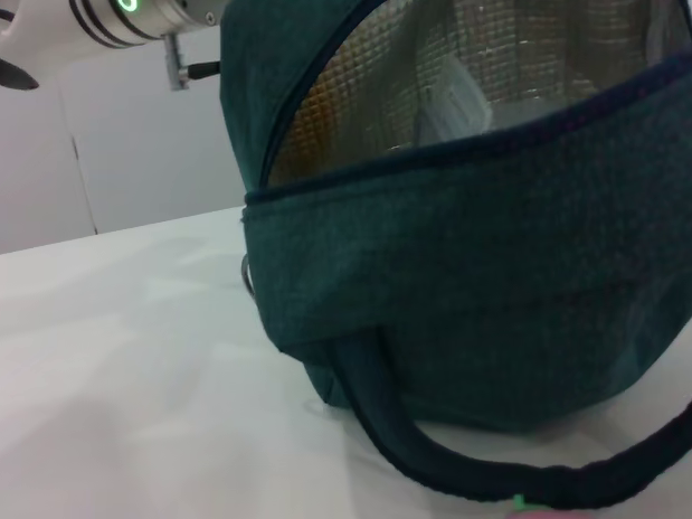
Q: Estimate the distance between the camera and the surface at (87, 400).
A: 40.0 cm, roughly.
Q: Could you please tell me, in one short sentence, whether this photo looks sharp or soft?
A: The photo looks rather soft and slightly blurry.
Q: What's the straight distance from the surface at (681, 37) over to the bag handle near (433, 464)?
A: roughly 20.1 cm
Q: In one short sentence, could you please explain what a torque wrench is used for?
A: A torque wrench is used to tighten a bolt or nut to a specific torque.
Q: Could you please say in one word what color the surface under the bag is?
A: White
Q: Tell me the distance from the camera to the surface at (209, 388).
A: Depth: 40.2 cm.
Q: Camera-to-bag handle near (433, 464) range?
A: About 25.9 cm from the camera.
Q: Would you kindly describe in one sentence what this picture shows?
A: An open dark green bag with a shiny silver quilted lining sits on a white surface, with part of a white robotic-looking device at the upper left.
